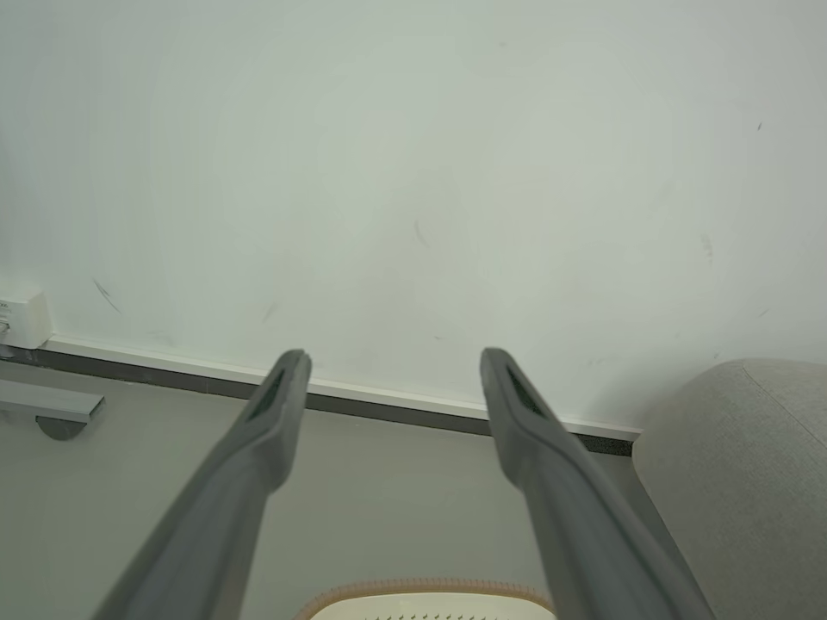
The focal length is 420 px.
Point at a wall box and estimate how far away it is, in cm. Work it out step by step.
Location: (11, 313)
Edges: (9, 345), (13, 282)
Size in the image = √((13 - 9)² + (345 - 282)²) = 63 px
Physical size ≈ 10.3 cm
Depth = focal length · physical size / size in the image = 420 · 10.3 / 63 = 68.7 cm
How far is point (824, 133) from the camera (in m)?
0.526
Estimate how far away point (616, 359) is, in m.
0.726
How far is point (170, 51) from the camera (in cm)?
49.8
